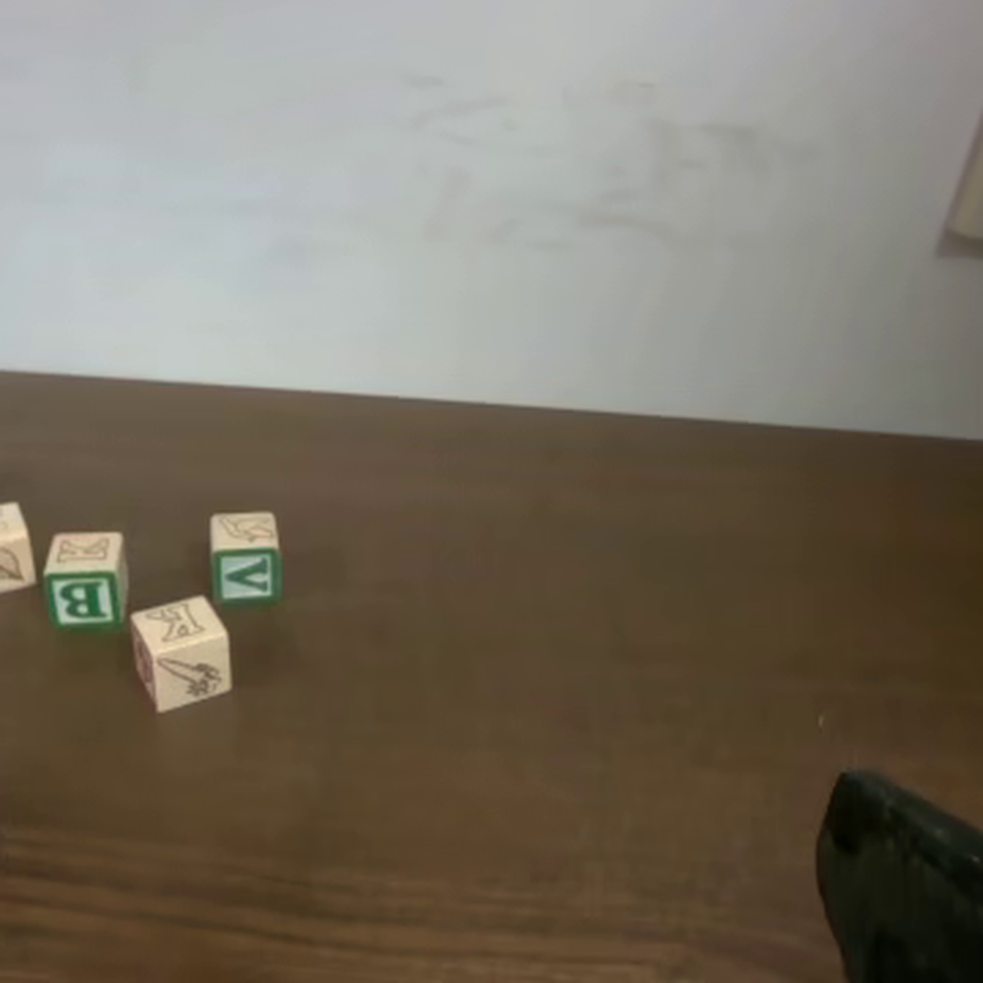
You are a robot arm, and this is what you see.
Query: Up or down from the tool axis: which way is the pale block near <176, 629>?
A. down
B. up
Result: A
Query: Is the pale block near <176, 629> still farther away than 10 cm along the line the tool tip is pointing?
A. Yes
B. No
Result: A
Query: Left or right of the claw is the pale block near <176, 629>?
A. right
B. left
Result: B
